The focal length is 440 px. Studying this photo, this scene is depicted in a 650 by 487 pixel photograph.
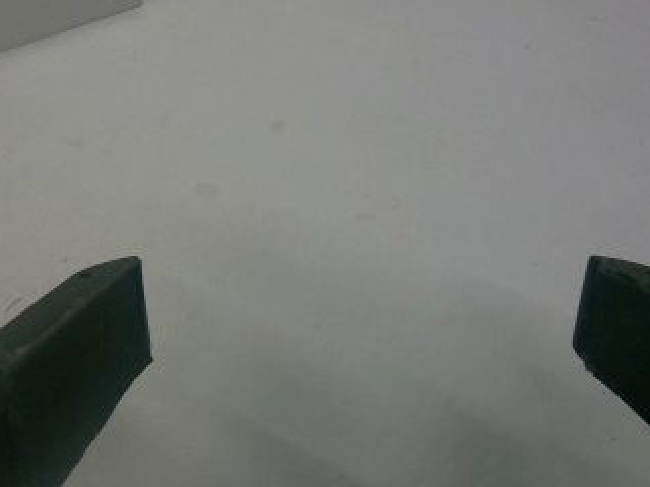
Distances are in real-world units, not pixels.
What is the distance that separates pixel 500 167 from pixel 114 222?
0.462 feet

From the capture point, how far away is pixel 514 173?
16.6 centimetres

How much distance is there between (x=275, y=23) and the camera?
0.755 ft

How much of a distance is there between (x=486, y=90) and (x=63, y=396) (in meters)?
0.195

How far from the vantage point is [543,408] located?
114 mm

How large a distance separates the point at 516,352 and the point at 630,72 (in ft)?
0.539

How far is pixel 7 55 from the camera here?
209 mm

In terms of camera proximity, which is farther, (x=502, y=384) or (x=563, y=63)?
(x=563, y=63)

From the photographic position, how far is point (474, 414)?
0.113 meters

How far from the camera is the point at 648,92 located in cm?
19.7

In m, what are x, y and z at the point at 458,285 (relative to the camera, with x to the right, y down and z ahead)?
(0.041, 0.013, 0.136)

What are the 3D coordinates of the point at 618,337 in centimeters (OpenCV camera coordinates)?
(5.3, 1.7, 8.0)

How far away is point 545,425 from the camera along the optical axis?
11.2 centimetres

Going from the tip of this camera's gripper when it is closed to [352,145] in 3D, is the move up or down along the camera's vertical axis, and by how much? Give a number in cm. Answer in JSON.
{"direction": "up", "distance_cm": 4.5}

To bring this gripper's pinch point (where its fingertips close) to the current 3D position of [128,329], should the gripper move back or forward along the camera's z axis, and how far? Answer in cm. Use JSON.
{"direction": "back", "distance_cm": 3.2}

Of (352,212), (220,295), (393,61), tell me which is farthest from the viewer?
(393,61)

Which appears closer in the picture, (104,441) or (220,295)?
(104,441)

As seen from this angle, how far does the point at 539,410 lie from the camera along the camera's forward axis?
0.373 ft

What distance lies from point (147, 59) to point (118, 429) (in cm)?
17.1

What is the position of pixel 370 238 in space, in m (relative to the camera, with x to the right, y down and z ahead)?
(0.015, -0.002, 0.146)

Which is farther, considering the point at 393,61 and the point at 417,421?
the point at 393,61

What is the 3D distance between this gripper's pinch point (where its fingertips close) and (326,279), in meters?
0.025

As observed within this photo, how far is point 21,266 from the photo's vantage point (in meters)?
0.138

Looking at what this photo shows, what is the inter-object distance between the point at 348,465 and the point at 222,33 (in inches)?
8.19

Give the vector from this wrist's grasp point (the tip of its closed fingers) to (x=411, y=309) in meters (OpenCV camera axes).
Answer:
(0.018, 0.013, 0.018)

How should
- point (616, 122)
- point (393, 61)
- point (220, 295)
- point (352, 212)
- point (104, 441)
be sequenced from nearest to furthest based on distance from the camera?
point (104, 441) < point (220, 295) < point (352, 212) < point (616, 122) < point (393, 61)
